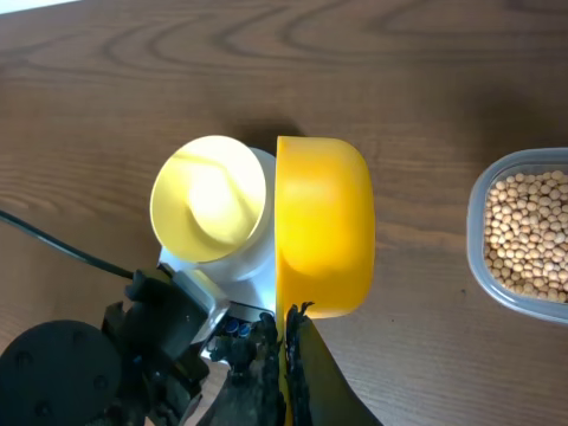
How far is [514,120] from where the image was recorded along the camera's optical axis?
1.175 feet

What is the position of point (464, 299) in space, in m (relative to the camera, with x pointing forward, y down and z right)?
(0.338, 0.076, 0.156)

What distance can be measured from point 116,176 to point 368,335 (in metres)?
0.367

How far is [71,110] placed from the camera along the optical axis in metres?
0.556

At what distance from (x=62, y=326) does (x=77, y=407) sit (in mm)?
41

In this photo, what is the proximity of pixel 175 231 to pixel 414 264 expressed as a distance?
22.8 cm

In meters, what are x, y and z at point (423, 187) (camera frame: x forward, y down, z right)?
(0.371, -0.024, 0.132)

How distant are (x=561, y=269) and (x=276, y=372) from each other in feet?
0.929

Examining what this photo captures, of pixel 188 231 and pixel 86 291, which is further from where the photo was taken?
pixel 86 291

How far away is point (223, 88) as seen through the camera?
0.473m

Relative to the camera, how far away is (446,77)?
38.8cm

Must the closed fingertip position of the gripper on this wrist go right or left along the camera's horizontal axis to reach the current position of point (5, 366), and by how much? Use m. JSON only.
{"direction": "left", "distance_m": 0.122}

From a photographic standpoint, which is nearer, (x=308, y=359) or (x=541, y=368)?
(x=308, y=359)

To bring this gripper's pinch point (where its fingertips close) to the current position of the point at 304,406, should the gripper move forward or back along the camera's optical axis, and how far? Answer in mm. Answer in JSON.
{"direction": "back", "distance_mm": 36}

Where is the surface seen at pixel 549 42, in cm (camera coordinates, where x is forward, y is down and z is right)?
(36.5, -16.0, 24.9)

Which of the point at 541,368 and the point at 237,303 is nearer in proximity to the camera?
the point at 541,368

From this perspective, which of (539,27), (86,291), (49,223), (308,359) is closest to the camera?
(308,359)

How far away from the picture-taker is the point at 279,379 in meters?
0.070

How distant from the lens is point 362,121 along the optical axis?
40.5cm

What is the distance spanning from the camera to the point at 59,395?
0.174 meters

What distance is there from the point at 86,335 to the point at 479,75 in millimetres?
398

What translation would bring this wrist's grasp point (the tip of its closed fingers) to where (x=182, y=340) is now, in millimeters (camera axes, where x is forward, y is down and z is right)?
(171, 54, -67)

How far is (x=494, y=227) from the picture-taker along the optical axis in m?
0.299

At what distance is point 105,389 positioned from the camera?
0.615ft

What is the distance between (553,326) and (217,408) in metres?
0.345

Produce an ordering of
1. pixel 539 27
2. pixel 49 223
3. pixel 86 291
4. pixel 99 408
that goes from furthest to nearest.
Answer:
pixel 49 223 > pixel 86 291 > pixel 539 27 > pixel 99 408

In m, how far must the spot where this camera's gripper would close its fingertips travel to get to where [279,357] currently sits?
0.018
